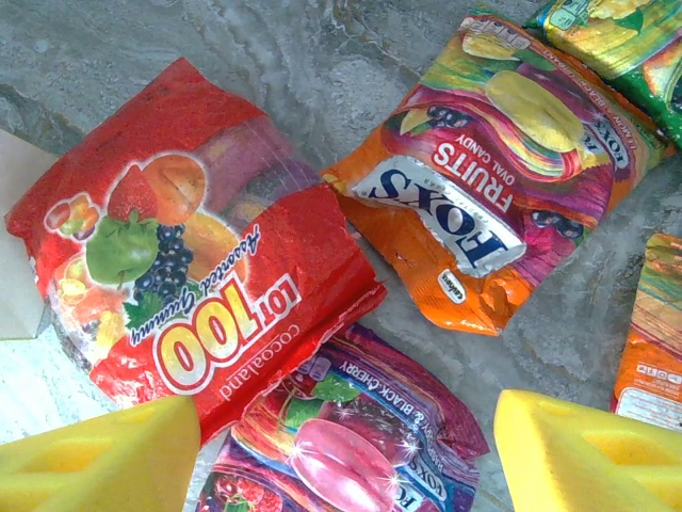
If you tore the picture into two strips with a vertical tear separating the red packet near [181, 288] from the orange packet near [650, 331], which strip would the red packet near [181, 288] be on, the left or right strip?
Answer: Left.
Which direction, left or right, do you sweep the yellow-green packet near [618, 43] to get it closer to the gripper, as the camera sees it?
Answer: Left.
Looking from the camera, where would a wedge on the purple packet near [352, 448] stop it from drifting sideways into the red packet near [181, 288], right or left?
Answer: Left.
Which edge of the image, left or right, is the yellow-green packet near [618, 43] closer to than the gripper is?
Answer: Right.
